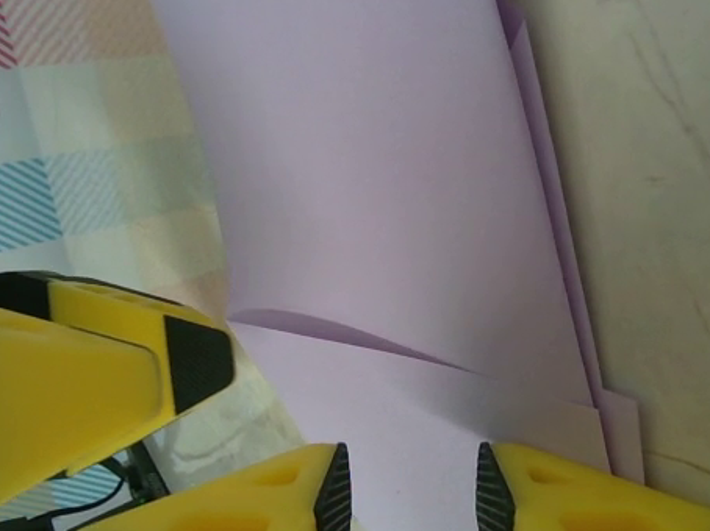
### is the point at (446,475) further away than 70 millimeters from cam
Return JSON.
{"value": true}

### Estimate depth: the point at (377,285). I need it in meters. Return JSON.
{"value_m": 0.119}

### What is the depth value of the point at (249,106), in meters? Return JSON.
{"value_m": 0.145}

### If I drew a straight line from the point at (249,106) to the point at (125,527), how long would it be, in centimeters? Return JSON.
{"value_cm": 10.0}

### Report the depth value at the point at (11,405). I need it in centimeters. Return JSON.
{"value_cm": 11.6}

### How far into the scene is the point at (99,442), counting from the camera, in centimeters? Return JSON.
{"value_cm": 12.5}

